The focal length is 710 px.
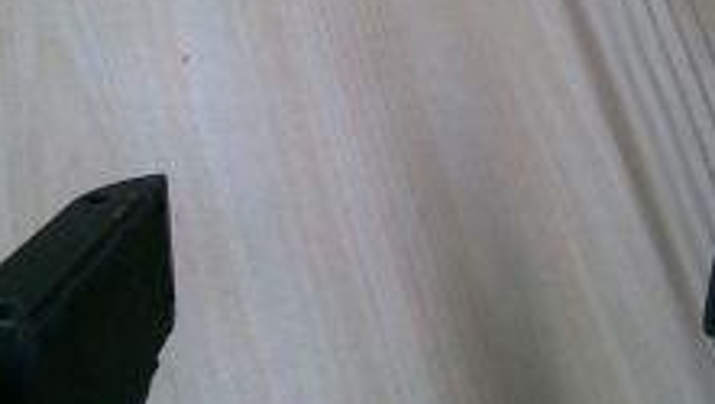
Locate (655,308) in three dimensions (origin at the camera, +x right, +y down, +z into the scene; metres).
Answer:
(0.069, 0.025, 0.163)

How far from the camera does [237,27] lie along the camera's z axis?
0.189 meters

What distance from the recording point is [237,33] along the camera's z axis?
0.189 m

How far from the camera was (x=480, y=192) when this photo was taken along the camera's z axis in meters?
0.173

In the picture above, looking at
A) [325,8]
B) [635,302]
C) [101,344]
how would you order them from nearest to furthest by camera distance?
[101,344] → [635,302] → [325,8]

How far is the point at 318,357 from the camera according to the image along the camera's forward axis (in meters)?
0.176

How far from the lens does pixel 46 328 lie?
0.066 m

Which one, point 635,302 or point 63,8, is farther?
point 63,8

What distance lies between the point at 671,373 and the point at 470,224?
0.185ft

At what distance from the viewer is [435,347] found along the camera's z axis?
0.171m

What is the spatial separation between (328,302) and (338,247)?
1.4 centimetres

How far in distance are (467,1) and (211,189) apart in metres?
0.082

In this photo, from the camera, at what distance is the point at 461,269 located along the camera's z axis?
0.563ft

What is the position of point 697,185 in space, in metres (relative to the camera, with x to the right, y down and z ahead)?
(0.080, -0.004, 0.164)

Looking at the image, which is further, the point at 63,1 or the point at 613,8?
the point at 63,1

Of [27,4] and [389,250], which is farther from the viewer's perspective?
[27,4]

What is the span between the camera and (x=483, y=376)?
168 mm

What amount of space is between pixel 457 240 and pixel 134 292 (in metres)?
0.101

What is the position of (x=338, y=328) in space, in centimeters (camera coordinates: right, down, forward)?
(-0.5, 3.1, 17.6)

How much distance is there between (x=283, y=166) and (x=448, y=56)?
0.051 m

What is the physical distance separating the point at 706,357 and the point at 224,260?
0.385 ft

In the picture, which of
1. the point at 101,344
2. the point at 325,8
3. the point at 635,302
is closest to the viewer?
the point at 101,344

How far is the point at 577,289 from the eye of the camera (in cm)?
16.6
